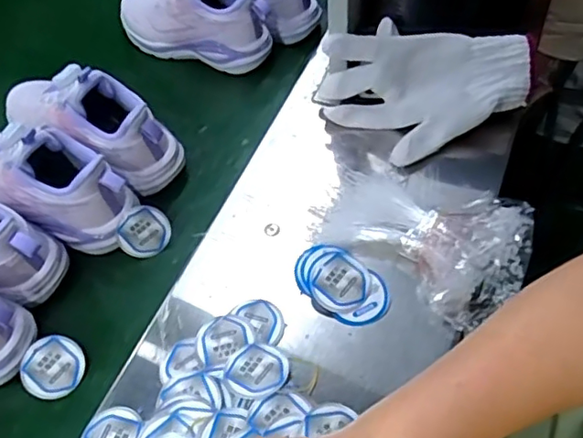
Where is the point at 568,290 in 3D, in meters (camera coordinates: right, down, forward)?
(0.155, 0.040, 0.324)

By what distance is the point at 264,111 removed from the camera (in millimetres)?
666

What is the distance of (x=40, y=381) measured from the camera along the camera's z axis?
473mm

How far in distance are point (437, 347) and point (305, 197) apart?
179 mm

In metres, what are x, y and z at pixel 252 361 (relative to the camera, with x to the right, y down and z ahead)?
(-0.030, 0.109, 0.443)

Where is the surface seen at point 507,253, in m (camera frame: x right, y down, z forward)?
(0.177, 0.028, 0.473)

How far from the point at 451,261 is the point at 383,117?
0.186 meters

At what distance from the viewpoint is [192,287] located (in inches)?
19.24

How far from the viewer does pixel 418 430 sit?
11.62 inches

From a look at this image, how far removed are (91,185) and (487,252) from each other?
0.337 metres

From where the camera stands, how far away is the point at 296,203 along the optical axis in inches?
21.22

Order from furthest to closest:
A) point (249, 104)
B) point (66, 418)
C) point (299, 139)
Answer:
point (249, 104)
point (299, 139)
point (66, 418)

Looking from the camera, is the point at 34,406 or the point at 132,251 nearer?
the point at 34,406

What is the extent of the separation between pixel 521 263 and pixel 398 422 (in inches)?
8.95

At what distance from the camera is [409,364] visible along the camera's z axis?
452mm

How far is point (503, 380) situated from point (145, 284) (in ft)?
1.104

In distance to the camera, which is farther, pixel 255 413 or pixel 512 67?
pixel 512 67

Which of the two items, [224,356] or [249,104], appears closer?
[224,356]

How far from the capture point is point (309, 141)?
0.599m

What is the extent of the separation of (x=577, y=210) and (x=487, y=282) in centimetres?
82.0

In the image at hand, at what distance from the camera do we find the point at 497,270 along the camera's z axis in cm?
46.7

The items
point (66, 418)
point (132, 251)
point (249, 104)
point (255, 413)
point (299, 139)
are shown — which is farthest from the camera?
point (249, 104)

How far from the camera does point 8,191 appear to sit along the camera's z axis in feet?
1.719
